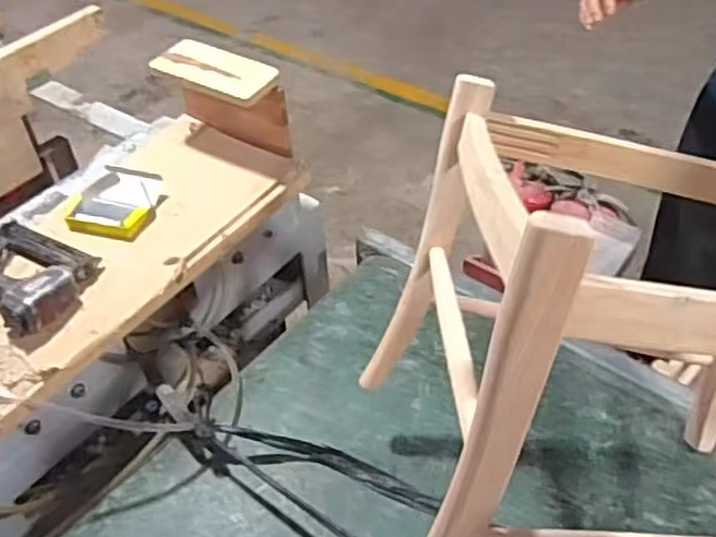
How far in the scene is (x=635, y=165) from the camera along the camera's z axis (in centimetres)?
89.8

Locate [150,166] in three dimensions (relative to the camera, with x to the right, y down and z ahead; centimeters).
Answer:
(-38.5, -18.9, 136.7)

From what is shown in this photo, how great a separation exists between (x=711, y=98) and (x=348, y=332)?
0.894 meters

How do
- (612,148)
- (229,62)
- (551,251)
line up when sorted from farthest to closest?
(229,62) → (612,148) → (551,251)

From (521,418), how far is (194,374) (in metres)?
0.852

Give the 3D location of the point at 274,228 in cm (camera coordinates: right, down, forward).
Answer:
(-16.9, -8.1, 149.7)

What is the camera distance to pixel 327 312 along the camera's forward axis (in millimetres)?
1357

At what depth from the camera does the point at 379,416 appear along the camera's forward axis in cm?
116.1

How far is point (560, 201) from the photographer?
70.51 inches

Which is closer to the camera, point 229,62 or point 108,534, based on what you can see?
point 108,534

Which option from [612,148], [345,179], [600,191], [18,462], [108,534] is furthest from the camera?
[345,179]

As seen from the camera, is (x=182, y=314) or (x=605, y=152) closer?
(x=605, y=152)

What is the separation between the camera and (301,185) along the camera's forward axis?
4.475 feet

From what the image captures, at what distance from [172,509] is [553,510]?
54.7 centimetres

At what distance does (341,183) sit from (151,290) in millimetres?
1731

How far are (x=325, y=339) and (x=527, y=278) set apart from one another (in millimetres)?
817

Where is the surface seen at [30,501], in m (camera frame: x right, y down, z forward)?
(-0.552, 0.392, 1.240)

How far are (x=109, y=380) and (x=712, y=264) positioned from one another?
1.335 m

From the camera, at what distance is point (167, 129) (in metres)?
1.471

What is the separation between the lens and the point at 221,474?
1105mm

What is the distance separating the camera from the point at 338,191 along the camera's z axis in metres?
2.794

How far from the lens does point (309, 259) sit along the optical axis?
160.3 cm

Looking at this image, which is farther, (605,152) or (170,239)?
(170,239)
